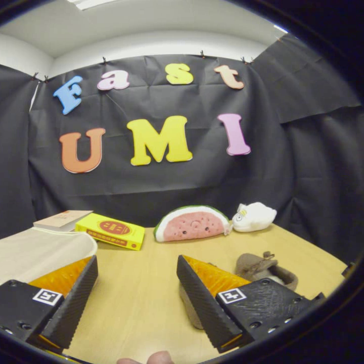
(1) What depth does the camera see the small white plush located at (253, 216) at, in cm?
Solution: 61.4 cm
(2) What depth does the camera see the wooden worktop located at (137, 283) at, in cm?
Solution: 30.4 cm
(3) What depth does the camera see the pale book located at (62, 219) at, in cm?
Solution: 52.2 cm
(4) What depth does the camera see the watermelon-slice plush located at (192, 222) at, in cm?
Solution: 60.5 cm
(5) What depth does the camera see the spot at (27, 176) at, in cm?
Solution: 73.8 cm
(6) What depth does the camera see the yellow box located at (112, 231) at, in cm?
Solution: 52.7 cm
